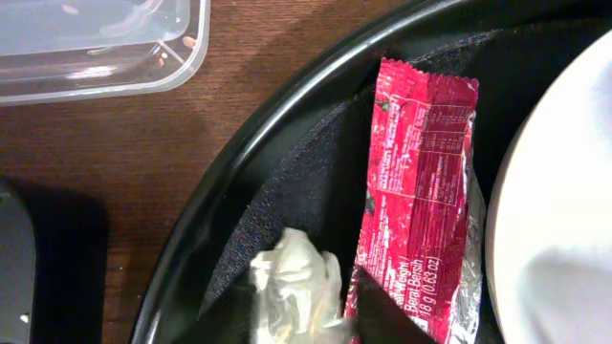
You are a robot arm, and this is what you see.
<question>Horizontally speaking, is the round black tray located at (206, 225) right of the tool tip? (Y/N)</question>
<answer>N.</answer>
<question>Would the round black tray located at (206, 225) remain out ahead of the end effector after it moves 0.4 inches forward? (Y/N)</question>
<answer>Y.</answer>
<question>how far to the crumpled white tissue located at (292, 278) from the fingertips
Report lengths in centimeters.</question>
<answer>Around 0.4 centimeters, I'd say.</answer>
